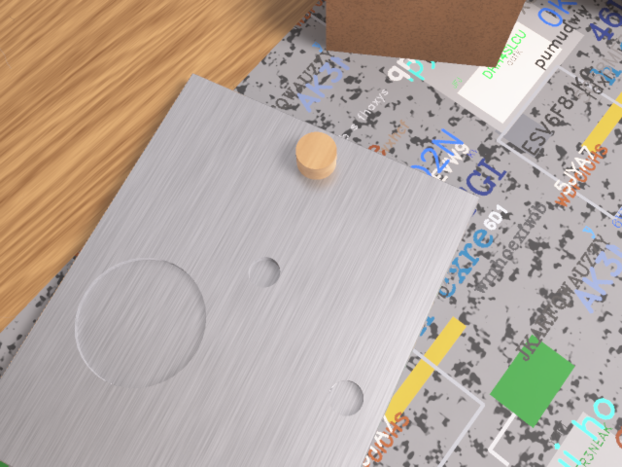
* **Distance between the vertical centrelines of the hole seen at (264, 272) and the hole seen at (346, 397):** 0.062 metres
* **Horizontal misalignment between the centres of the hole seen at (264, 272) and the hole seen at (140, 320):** 0.055 metres
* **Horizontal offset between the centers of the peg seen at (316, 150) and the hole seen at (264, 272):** 0.056 metres
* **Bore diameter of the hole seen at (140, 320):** 0.055 metres
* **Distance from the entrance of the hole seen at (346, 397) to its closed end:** 0.003 metres
